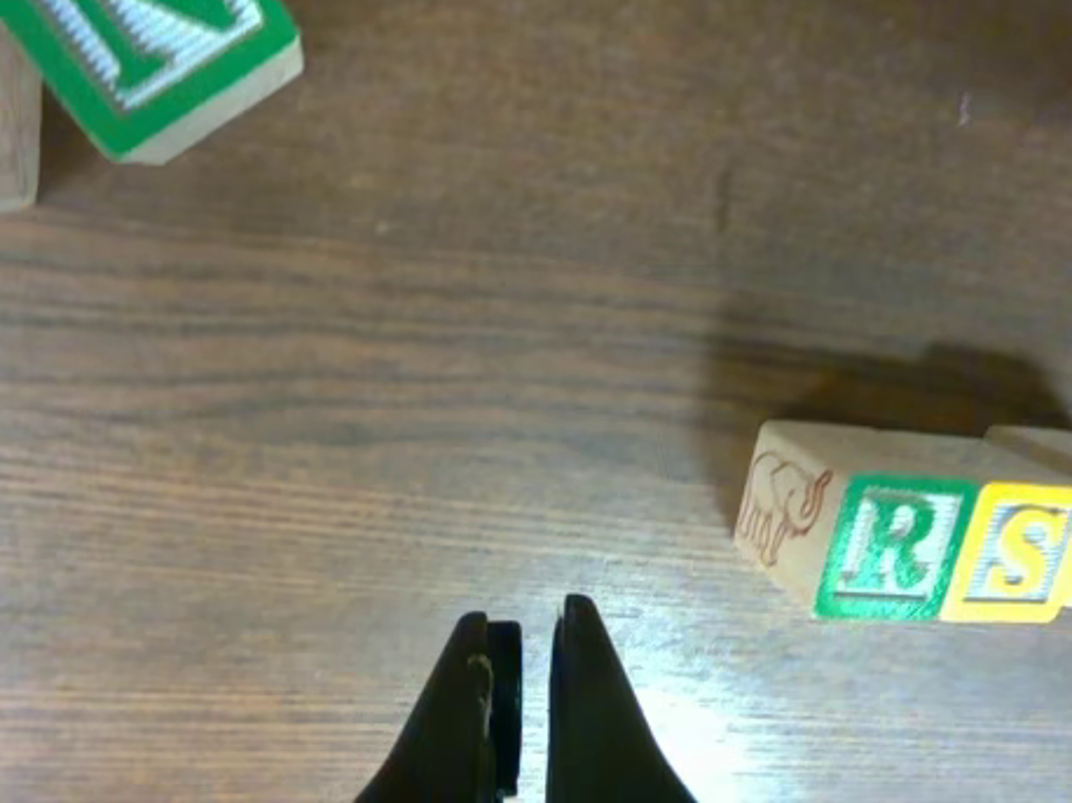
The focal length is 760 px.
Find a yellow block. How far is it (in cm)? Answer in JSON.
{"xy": [1033, 520], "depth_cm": 14.8}
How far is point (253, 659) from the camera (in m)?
0.15
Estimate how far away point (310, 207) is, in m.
0.13
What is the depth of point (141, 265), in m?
0.13
